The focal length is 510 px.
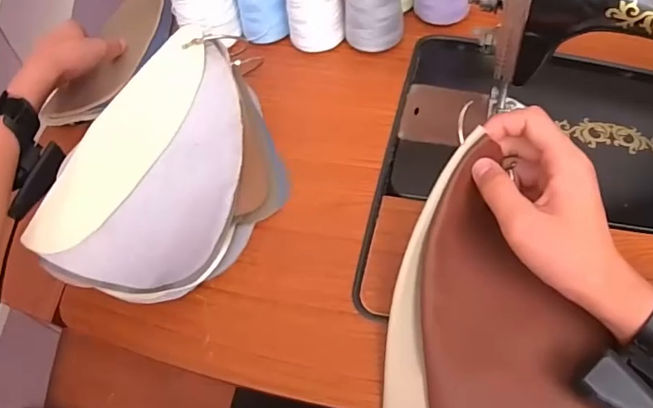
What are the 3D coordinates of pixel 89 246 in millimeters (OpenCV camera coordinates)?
(-172, 30, 336)

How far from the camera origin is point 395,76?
1.479ft

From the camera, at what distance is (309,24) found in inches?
17.51

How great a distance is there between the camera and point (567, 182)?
0.276 m

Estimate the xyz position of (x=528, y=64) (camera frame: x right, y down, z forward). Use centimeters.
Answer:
(13.7, -9.8, 32.5)

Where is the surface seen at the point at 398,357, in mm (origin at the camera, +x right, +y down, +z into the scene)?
(43, 97, 311)

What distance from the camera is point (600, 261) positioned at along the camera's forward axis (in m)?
0.270

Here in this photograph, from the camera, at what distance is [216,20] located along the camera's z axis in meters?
0.469

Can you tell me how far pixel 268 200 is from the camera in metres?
0.388

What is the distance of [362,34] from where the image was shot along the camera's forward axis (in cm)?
44.9

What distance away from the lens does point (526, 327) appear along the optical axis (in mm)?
295

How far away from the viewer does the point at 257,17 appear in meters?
0.467
